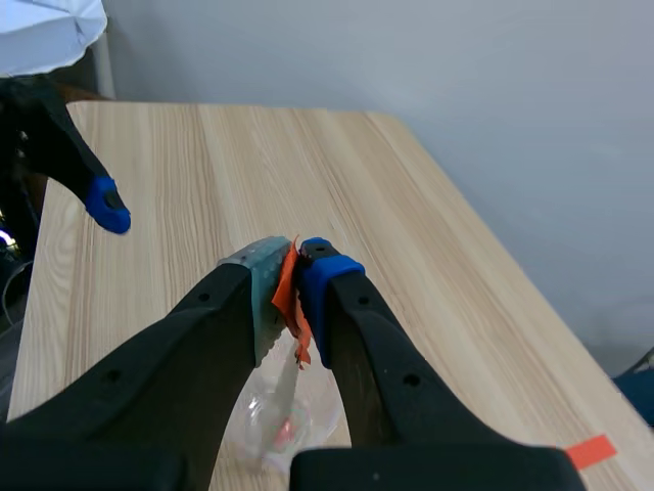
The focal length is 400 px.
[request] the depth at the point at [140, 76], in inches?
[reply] Roughly 36.4 in.
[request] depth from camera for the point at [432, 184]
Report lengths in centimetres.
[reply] Roughly 67.6 cm.
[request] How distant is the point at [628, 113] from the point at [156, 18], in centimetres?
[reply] Roughly 93.7 cm.
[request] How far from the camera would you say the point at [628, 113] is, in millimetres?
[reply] Roughly 713 mm.
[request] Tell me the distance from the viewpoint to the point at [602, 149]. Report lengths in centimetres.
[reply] Roughly 76.8 cm.
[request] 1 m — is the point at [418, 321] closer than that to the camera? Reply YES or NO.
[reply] YES.
